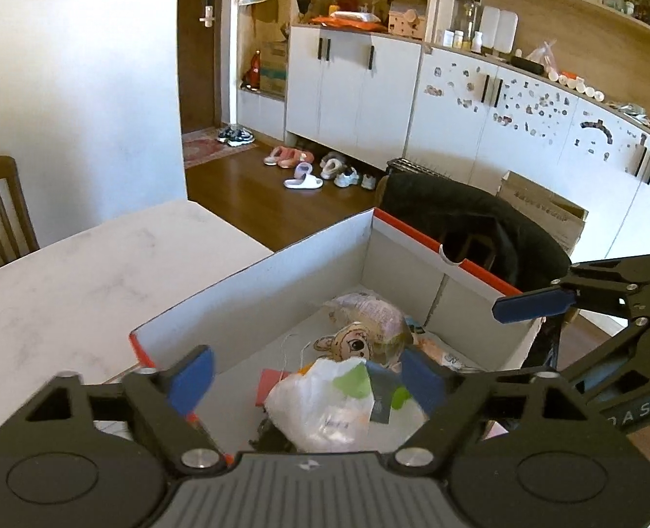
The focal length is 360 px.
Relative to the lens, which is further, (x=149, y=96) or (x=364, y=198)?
(x=364, y=198)

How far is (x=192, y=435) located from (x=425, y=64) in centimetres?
194.3

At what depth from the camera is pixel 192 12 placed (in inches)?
86.30

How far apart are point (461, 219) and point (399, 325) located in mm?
340

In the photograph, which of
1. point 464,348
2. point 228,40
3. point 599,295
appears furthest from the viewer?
point 228,40

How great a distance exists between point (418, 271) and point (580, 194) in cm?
148.1

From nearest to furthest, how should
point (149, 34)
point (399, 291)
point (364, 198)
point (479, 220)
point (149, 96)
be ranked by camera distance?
1. point (399, 291)
2. point (479, 220)
3. point (149, 34)
4. point (149, 96)
5. point (364, 198)

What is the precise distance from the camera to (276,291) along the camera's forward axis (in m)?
0.330

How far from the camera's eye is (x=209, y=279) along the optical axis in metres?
0.432

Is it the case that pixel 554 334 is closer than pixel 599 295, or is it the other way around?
pixel 599 295

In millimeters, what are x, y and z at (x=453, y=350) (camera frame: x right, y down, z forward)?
(142, 94, 374)

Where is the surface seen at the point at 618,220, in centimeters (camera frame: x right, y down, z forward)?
(133.4, -19.7, 124.3)

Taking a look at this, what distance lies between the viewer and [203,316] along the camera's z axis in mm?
272

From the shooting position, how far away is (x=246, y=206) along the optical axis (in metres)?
2.001

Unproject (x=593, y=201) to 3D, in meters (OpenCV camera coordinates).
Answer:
(1.224, -0.281, 1.303)

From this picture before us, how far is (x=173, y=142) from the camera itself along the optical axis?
3.817 ft

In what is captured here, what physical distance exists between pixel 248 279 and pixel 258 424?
12.6 cm

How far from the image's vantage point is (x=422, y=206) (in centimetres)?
64.9

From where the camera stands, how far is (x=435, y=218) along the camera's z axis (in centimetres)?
63.6

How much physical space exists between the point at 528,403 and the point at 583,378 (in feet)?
0.231

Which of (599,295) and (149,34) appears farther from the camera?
(149,34)

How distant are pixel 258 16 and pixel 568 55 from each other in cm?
227.9

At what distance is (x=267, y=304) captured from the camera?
1.080ft
